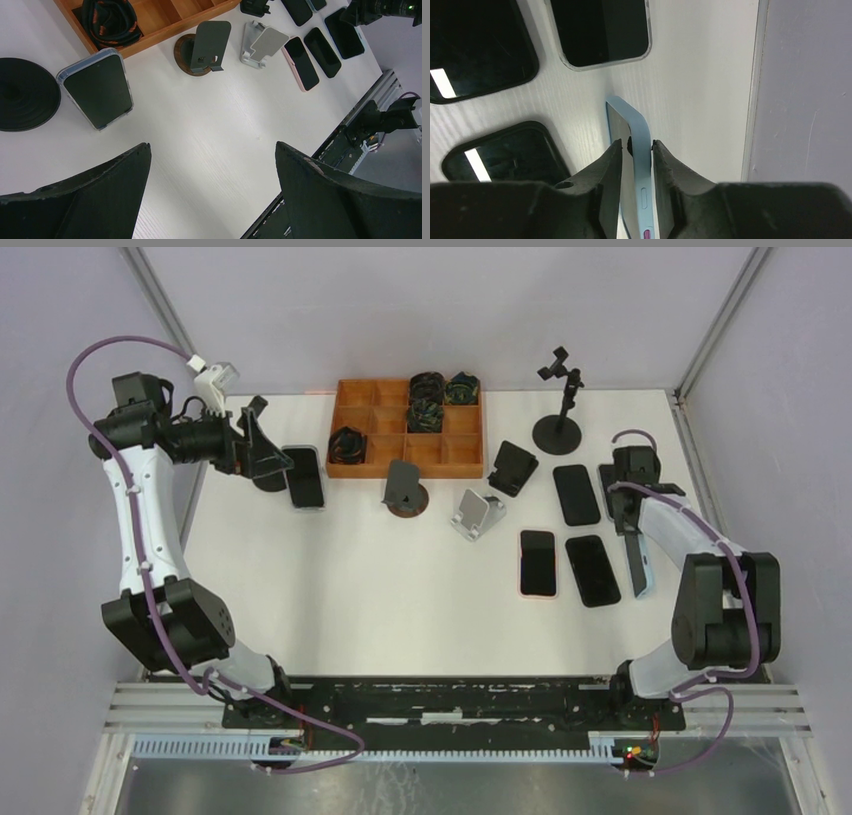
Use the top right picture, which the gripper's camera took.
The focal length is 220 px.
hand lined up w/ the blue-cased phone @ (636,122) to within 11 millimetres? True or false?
false
